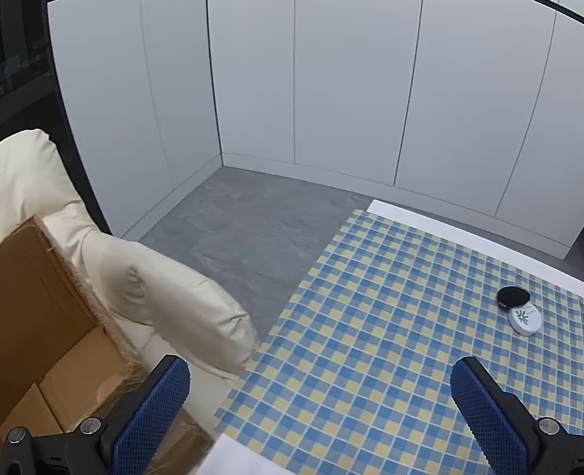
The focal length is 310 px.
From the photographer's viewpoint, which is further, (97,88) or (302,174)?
(302,174)

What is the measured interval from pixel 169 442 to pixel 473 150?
1.259 meters

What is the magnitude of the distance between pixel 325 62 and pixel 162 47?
0.646m

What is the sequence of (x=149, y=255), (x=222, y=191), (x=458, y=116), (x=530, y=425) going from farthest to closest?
(x=222, y=191) > (x=458, y=116) > (x=149, y=255) > (x=530, y=425)

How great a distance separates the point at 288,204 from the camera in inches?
53.27

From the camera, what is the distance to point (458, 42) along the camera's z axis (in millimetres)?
804

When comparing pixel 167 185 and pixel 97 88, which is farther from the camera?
pixel 167 185

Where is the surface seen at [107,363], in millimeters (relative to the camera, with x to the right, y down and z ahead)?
(-271, 171, 364)

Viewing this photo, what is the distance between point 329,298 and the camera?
15.77 inches

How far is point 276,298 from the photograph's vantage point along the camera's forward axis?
3.207 ft

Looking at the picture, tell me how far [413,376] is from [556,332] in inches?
10.30

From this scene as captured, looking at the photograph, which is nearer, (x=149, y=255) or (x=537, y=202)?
(x=149, y=255)

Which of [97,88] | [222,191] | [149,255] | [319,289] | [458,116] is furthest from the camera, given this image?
[222,191]

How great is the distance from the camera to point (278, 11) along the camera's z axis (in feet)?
3.275

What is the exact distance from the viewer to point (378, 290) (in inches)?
16.10

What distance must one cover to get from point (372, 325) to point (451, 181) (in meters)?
1.021

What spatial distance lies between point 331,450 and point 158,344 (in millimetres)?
285

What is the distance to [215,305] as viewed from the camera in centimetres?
32.8

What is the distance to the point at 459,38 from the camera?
0.793 meters

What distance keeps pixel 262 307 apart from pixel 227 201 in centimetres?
61.4

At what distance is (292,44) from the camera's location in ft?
3.535

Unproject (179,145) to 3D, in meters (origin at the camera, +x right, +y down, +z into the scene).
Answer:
(-0.508, -0.419, 1.290)

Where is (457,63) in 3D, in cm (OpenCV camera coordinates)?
(55.5, -63.3, 85.5)
